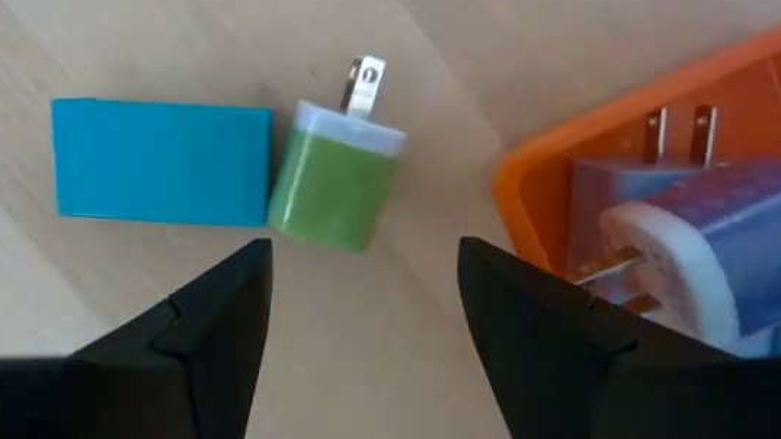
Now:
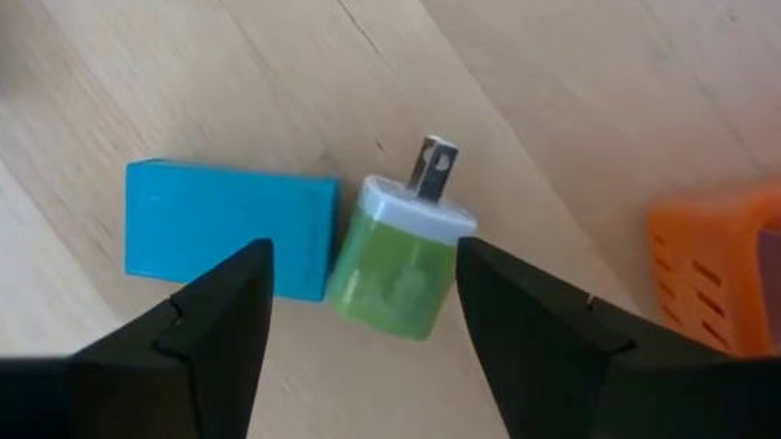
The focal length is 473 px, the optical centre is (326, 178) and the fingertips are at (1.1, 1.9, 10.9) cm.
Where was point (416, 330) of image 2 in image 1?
[357, 241]
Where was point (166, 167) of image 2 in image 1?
[94, 103]
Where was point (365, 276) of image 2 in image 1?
[304, 194]
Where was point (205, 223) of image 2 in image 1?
[140, 157]
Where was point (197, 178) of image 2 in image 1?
[127, 113]
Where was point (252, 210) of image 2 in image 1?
[188, 142]
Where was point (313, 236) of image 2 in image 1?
[251, 163]
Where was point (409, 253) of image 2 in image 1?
[345, 167]
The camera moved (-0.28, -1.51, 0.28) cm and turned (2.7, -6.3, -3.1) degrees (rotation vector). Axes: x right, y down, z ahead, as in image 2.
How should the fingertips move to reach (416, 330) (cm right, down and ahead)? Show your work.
In image 1: (357, 241)
Lens distortion: small
With the camera's turn undone = (357, 241) rotated by (-2.7, 6.3, 3.1) degrees = (406, 268)
Shift in y = 268 - 330 = -62 px
Pixels from centre = 268 - 178 = 90 px
Depth = (focal length * move down - pixels from centre * move ahead) / shift = (473 * (-1.51) - 90 * 0.28) / (-62) = (-714.23 - 25.2) / (-62) = -739.43 / (-62) = 11.9 cm
Right of the camera = (x - centre x) * depth / focal length = (416 - 326) * 11.9 / 473 = 2.3 cm
Down from the camera = (y - centre y) * depth / focal length = (330 - 178) * 11.9 / 473 = 3.8 cm
From the fingertips = (right, down, depth) - fingertips = (2.3, 3.8, 11.9) - (1.1, 1.9, 10.9) = (1.2, 1.9, 1.0) cm
Between the fingers? no
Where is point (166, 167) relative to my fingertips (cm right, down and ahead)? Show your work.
In image 1: (94, 103)
Lens distortion: small
With the camera's turn undone = (94, 103) rotated by (-2.7, 6.3, 3.1) degrees = (160, 118)
Shift in y = 118 - 167 = -49 px
Pixels from centre = 118 - 178 = -60 px
Depth = (focal length * move down - pixels from centre * move ahead) / shift = (473 * (-1.51) - (-60) * 0.28) / (-49) = (-714.23 - (-16.8)) / (-49) = -697.43 / (-49) = 14.2 cm
Right of the camera = (x - centre x) * depth / focal length = (166 - 326) * 14.2 / 473 = -4.8 cm
Down from the camera = (y - centre y) * depth / focal length = (167 - 178) * 14.2 / 473 = -0.3 cm
From the fingertips = (right, down, depth) - fingertips = (-4.8, -0.3, 14.2) - (1.1, 1.9, 10.9) = (-5.9, -2.2, 3.3) cm
Between the fingers? no
